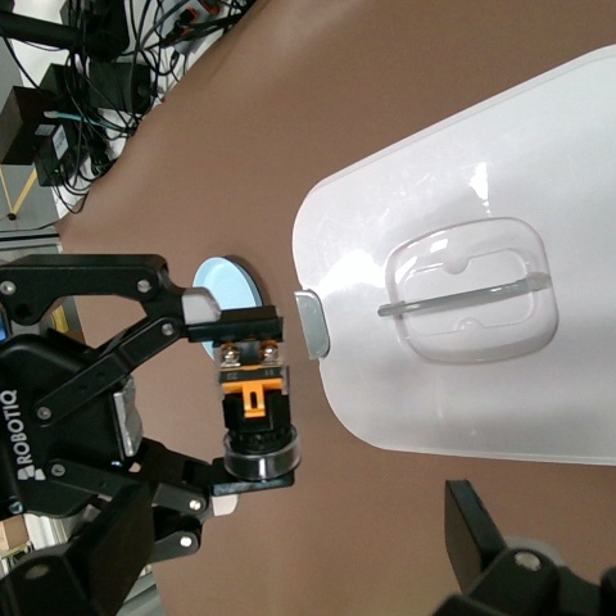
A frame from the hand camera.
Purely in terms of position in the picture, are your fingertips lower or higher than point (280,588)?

higher

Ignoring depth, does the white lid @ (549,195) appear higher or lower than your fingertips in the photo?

higher

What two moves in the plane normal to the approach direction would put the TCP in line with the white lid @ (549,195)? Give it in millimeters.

145 right, then 113 up

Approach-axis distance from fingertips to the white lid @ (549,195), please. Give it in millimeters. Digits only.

149

